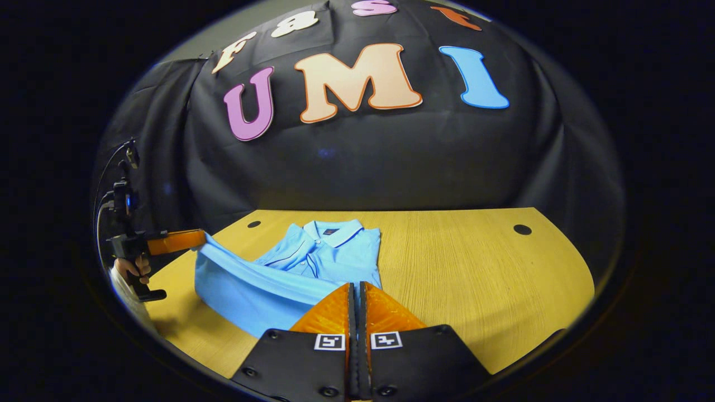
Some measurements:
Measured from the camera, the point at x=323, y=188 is 589 mm away.
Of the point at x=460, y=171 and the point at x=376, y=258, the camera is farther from the point at x=460, y=171.
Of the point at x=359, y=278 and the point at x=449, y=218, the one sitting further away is the point at x=449, y=218.
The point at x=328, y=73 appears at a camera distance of 404 mm.
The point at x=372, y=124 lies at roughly 460 mm from the camera.
